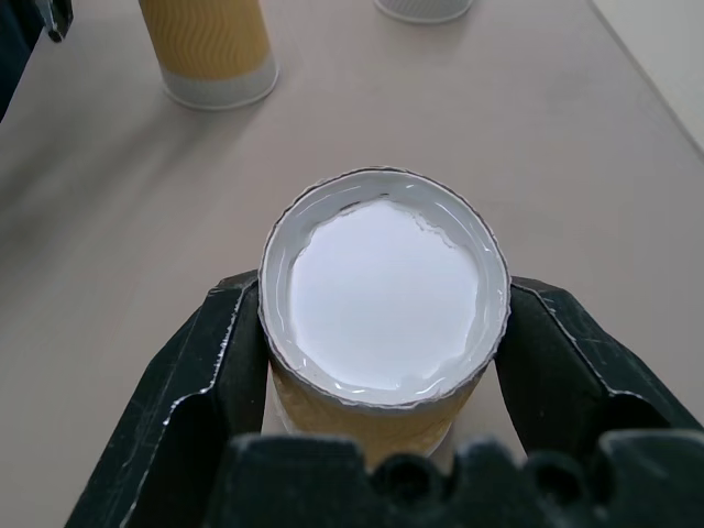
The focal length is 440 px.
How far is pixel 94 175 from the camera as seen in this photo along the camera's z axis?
235 mm

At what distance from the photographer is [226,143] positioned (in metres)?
0.249

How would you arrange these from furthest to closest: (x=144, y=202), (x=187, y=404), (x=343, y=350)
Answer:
(x=144, y=202)
(x=343, y=350)
(x=187, y=404)

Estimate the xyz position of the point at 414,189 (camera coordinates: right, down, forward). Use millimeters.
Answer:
(16, -17, 100)

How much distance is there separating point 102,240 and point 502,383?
19.9 centimetres

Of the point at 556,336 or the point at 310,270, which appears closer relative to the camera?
the point at 556,336

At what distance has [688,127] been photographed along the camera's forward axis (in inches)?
10.35

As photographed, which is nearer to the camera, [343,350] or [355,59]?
[343,350]

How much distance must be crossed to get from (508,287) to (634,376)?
2.9 centimetres

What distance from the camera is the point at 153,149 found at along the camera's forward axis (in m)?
0.246

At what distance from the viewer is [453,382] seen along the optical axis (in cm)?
7.9

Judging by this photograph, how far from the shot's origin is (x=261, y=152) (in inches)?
9.65

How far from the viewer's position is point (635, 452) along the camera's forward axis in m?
0.056

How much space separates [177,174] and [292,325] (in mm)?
181

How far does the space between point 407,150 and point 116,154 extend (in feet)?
0.542

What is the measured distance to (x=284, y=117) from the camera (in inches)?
10.24

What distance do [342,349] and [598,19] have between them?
0.367 meters

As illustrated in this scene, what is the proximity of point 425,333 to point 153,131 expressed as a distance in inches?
9.08

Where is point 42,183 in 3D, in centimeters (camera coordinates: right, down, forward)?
(-16.5, -4.4, 23.2)

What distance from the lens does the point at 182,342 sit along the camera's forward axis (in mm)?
69

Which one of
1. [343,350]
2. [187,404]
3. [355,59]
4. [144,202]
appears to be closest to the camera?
[187,404]

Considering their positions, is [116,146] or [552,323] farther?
[116,146]

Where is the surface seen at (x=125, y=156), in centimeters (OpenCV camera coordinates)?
(-12.4, -6.0, 24.3)
